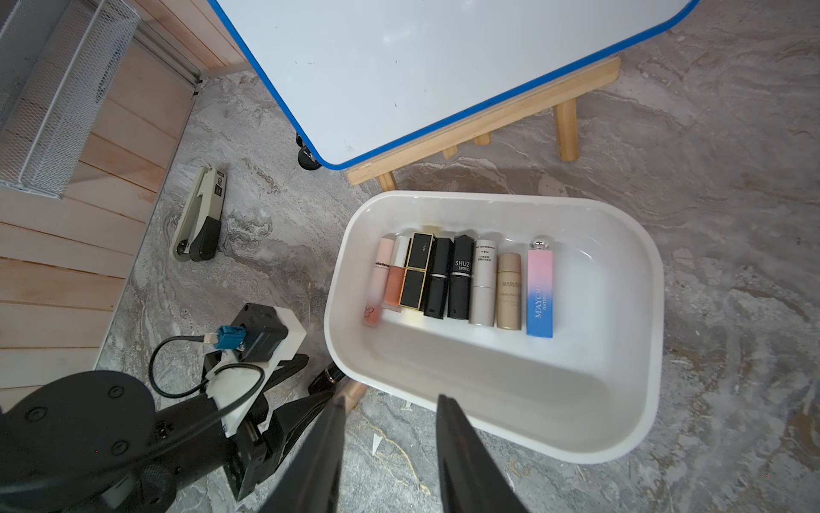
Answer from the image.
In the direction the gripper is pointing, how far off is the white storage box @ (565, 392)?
approximately 9.8cm
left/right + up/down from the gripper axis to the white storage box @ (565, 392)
13.2cm to the right / 10.8cm down
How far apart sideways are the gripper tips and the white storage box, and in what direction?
13.2cm to the right
